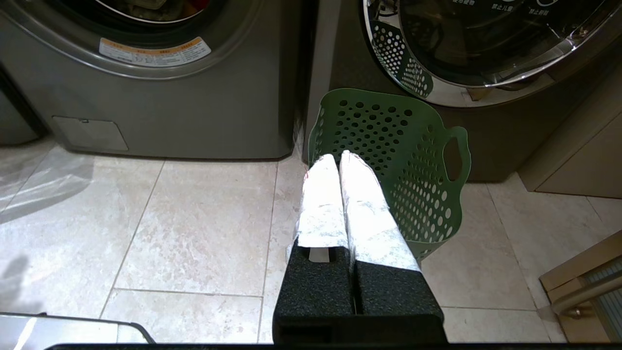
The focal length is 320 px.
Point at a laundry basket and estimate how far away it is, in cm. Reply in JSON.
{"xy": [381, 125], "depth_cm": 79.0}
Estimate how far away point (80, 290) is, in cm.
68.3
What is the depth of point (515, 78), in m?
0.674
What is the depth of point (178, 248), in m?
0.766
